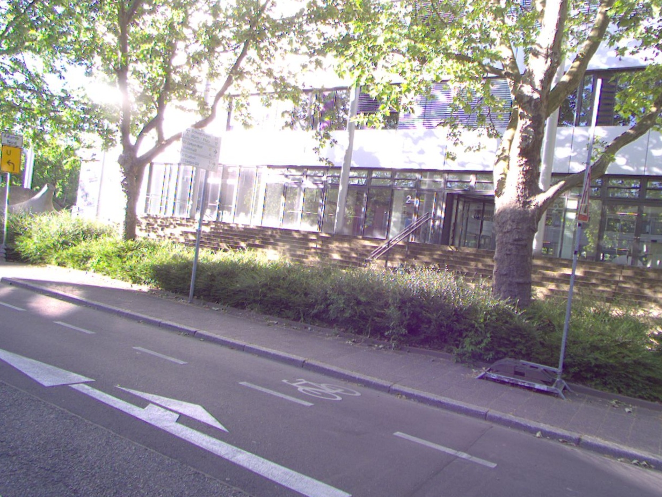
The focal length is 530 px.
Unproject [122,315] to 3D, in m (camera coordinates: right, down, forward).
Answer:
(-3.80, 1.18, 9.79)

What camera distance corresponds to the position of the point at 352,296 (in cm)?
964

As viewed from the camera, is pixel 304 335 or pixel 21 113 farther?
pixel 21 113

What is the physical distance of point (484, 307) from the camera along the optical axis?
27.2ft

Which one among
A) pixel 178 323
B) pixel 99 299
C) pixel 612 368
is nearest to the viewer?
pixel 612 368

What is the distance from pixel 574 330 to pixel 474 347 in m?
1.55

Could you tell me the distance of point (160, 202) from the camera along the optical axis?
32.6 meters

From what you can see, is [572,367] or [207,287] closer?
[572,367]

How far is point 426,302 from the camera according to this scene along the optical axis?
8.65 metres

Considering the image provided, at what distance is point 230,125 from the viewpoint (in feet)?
98.2

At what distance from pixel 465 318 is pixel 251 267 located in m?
5.68

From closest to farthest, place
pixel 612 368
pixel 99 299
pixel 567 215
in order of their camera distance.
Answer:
pixel 612 368 < pixel 99 299 < pixel 567 215

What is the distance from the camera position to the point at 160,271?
12394 mm

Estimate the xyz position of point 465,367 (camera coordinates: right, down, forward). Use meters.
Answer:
(2.05, 1.74, 8.00)

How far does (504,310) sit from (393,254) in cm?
959

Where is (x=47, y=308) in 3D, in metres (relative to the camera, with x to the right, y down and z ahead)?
(-4.96, 1.02, 9.47)

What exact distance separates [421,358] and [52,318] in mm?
5880

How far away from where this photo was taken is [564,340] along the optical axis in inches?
302

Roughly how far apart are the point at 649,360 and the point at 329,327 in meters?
5.14

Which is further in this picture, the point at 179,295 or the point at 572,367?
the point at 179,295

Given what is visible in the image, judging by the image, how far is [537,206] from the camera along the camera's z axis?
8.48 meters

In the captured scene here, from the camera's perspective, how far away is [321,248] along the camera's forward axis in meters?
19.2

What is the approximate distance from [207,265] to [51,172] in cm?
5145
